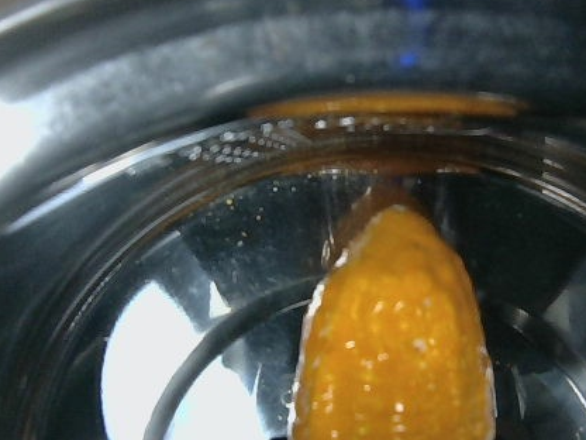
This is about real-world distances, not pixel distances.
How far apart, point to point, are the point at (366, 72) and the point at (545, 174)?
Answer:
about 7.6cm
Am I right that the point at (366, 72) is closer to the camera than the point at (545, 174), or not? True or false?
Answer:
true
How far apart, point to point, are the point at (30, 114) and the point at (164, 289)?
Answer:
about 8.8cm
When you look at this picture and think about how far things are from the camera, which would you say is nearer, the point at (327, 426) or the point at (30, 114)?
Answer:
the point at (30, 114)
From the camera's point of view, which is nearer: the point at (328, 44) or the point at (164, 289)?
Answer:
the point at (328, 44)
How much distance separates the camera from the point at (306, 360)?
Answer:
about 12.9cm
